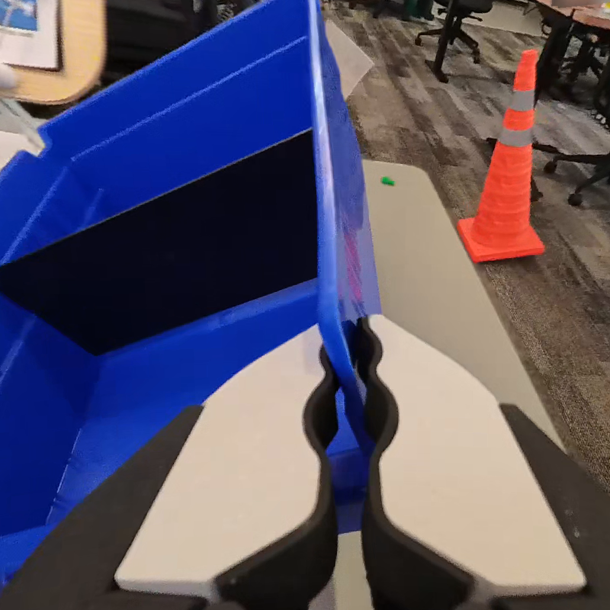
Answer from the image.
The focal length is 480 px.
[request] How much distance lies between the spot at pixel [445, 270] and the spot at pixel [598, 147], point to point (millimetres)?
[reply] around 3458 mm
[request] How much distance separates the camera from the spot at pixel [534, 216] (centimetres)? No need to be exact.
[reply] around 234 cm
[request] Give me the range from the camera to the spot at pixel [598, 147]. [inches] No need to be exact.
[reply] around 127 in
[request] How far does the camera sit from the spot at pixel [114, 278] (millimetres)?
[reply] around 268 mm
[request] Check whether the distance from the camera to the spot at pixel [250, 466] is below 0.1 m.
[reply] yes
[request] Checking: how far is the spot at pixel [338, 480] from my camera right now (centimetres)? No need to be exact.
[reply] around 14 cm
